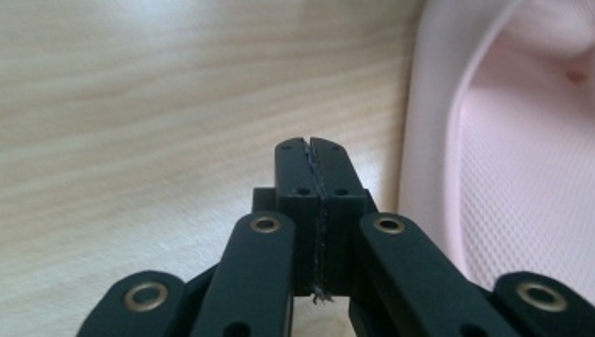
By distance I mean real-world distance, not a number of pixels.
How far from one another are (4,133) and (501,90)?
23.5 cm

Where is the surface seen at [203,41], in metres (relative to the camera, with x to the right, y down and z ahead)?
(-0.045, -0.060, 0.172)

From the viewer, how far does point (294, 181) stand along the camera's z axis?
90 mm

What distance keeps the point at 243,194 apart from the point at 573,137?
0.18 m

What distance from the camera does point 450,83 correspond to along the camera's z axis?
0.17 meters

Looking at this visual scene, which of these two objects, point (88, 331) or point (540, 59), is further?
point (540, 59)

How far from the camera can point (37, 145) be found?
0.405ft

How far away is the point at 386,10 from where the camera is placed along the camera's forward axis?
0.23 metres

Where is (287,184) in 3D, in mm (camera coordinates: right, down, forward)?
(-3, 4, 89)

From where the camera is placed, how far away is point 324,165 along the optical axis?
0.10 metres

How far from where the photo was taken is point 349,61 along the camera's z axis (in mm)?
190

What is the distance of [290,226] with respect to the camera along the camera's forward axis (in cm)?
7.7

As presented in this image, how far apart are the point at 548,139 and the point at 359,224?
0.17 m

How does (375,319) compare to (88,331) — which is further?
(375,319)

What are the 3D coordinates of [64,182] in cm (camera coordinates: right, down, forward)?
(-7.8, 0.5, 11.9)

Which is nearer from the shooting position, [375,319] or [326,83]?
[375,319]

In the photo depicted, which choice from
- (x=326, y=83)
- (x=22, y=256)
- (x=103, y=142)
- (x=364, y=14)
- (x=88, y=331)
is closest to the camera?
(x=88, y=331)

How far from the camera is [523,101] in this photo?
209 mm

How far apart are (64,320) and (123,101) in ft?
0.27

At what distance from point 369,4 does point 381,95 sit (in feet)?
0.25

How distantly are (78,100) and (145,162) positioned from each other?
0.04m

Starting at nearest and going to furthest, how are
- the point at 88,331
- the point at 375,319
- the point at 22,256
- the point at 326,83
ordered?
the point at 88,331 < the point at 375,319 < the point at 22,256 < the point at 326,83

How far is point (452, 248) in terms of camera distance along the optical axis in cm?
13.8
